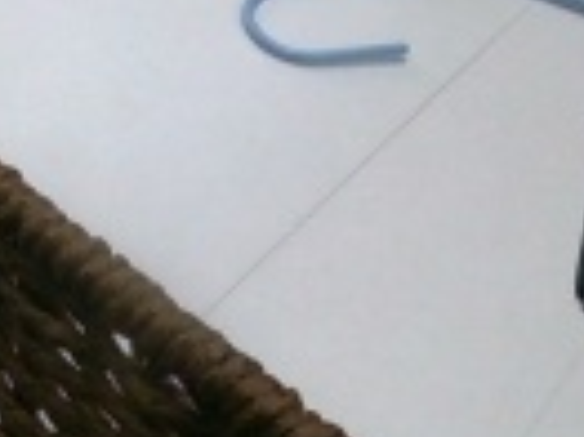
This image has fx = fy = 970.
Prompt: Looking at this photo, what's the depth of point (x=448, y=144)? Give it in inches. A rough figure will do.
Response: Approximately 13 in.

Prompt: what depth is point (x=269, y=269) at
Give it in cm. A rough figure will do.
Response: I'd say 30 cm.

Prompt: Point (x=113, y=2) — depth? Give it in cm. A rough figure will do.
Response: I'd say 36 cm.

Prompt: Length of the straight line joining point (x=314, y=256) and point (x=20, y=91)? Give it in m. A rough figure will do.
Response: Roughly 0.12 m.

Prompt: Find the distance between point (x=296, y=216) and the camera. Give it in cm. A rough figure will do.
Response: 31 cm, roughly.

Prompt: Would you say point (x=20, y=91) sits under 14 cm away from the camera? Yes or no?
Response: no

